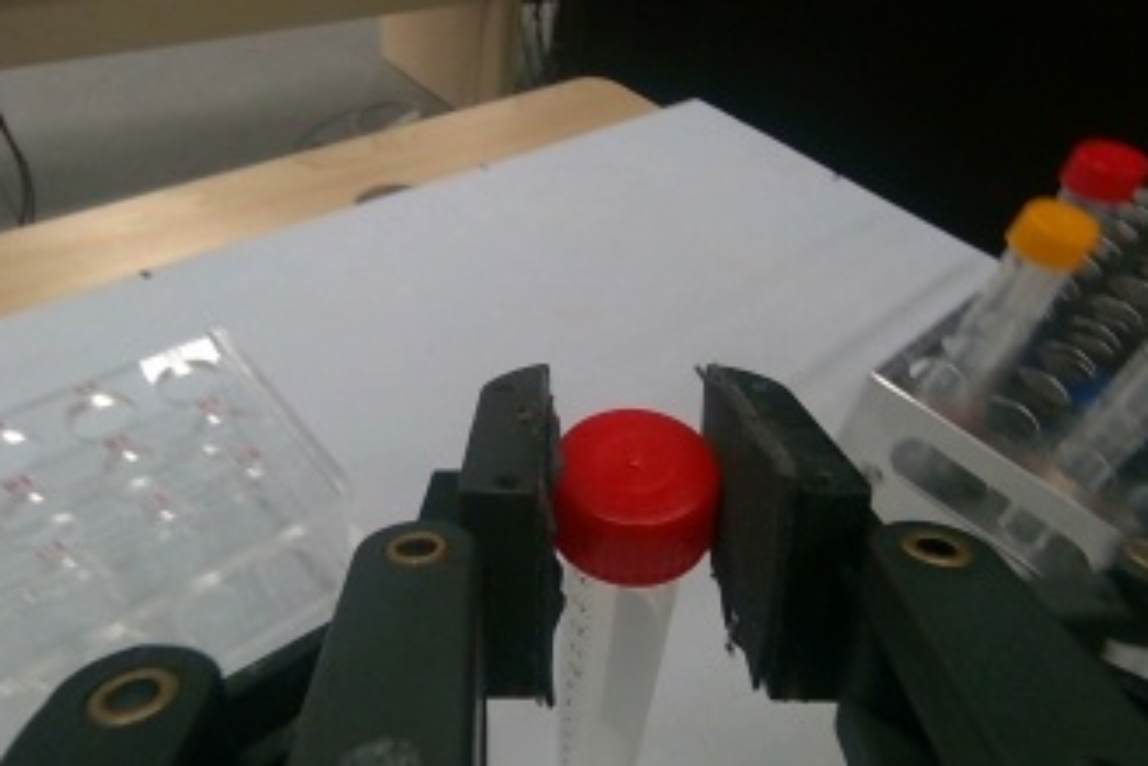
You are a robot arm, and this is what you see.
[request] What's the actual width across the cap at 1051,232, in centimetres? Digits only.
[reply] 2.1
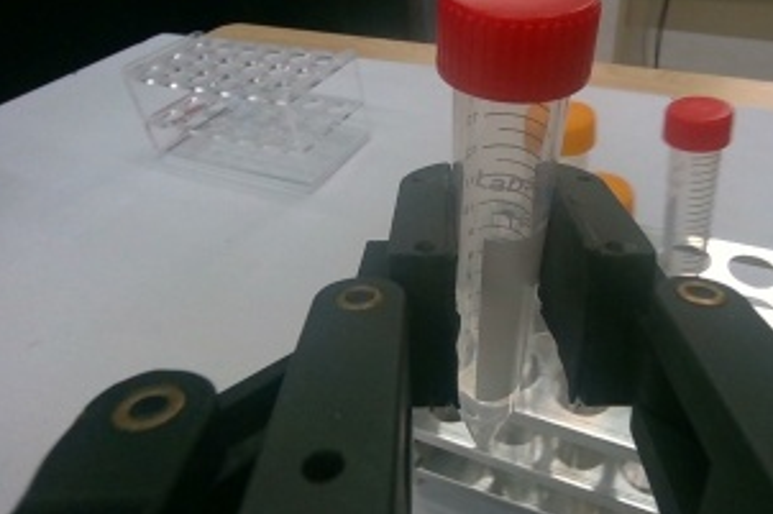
[request] What's the actual width across the red cap at 697,129, in centimetres? Digits only.
[reply] 2.0
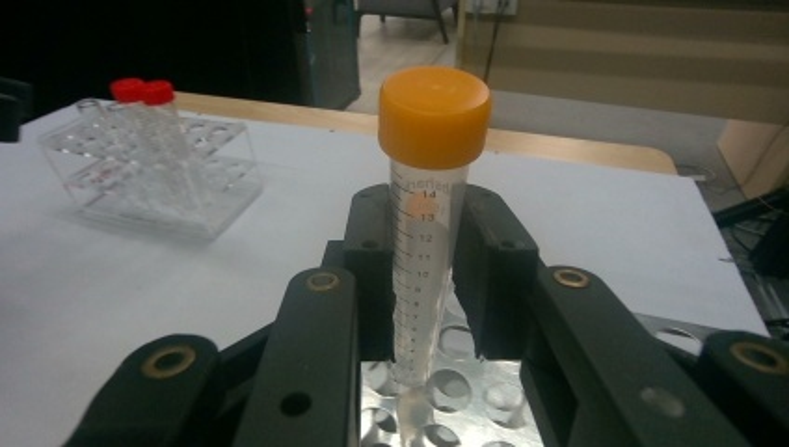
[request] What's the actual width across the orange-capped tube at 434,101, in centimetres? Digits only.
[reply] 1.8
